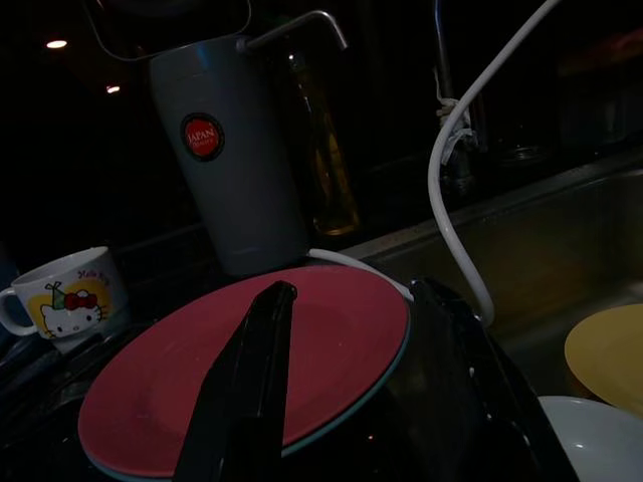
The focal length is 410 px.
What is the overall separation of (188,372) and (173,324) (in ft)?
0.20

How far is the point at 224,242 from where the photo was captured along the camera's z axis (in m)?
0.45

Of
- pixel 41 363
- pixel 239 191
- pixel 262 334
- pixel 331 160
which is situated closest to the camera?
pixel 262 334

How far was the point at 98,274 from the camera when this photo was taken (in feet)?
1.26

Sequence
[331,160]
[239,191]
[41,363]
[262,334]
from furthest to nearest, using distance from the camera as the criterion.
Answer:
[331,160], [239,191], [41,363], [262,334]

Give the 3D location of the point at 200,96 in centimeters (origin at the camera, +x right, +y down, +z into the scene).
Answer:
(-11.8, -13.5, 39.4)

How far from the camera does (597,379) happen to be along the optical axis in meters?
0.44

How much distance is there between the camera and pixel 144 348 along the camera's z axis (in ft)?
1.05

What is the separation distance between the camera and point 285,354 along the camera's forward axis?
8.3 cm

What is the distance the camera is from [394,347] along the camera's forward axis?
22.4 centimetres

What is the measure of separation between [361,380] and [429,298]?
0.429 feet

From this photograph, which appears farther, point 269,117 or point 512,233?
point 512,233

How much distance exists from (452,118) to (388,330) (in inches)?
10.55

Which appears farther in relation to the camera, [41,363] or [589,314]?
[589,314]

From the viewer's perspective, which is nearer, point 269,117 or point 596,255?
point 269,117

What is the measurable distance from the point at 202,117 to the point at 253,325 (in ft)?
1.17

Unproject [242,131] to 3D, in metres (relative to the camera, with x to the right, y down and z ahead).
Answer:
(-0.080, -0.106, 0.409)

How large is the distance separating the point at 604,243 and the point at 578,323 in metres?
0.12

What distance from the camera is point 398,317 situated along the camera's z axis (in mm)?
251

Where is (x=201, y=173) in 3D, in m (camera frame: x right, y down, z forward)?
(-0.125, -0.066, 0.422)

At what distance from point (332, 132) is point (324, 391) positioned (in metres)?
0.34

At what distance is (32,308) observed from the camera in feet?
1.20

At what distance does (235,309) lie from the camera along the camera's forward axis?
365mm
